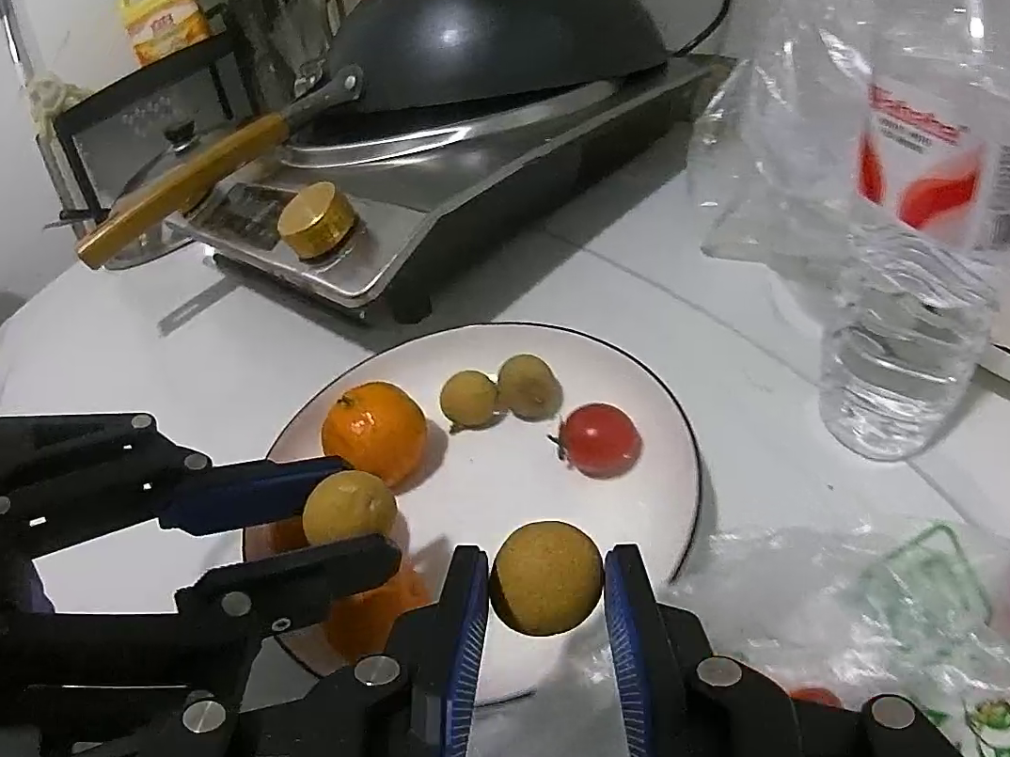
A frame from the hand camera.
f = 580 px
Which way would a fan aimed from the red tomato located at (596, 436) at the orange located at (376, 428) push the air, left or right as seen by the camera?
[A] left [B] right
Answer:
[A] left
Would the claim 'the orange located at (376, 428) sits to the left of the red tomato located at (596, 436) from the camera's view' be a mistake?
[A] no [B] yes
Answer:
[A] no
